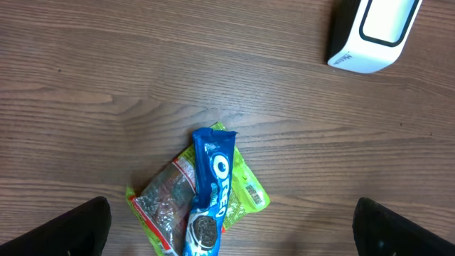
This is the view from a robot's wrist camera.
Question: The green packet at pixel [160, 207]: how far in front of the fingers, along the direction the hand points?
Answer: Roughly 14.8 cm ahead of the tips.

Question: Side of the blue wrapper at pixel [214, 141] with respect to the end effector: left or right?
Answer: Left.

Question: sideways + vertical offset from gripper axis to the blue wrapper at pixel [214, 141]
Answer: It's 1.8 cm left and 6.9 cm down in the gripper's frame.

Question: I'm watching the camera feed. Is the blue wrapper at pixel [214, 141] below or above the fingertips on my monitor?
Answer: In the picture, the blue wrapper at pixel [214, 141] is above the fingertips.

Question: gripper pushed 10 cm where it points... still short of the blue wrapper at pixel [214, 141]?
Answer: yes

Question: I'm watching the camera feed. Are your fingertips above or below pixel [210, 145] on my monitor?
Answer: The fingertips appear below pixel [210, 145] in the image.

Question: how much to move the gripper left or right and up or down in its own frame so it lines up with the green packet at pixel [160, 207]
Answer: Aligning the claw with the green packet at pixel [160, 207] in the gripper's frame takes 8.7 cm left and 14.6 cm down.

